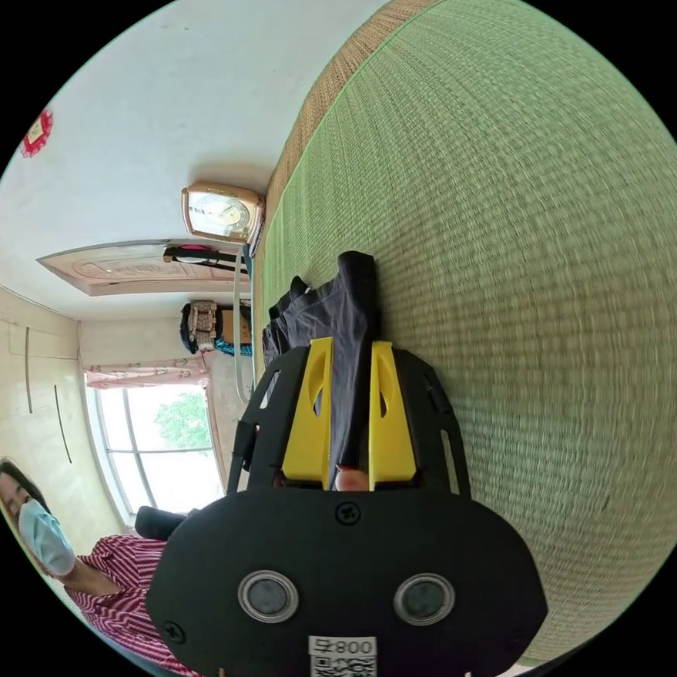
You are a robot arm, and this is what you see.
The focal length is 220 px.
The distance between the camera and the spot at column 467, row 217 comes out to 124 millimetres.
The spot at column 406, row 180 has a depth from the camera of 173 millimetres.
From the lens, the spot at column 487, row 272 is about 115 millimetres away.
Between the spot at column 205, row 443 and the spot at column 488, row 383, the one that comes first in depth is the spot at column 488, row 383.
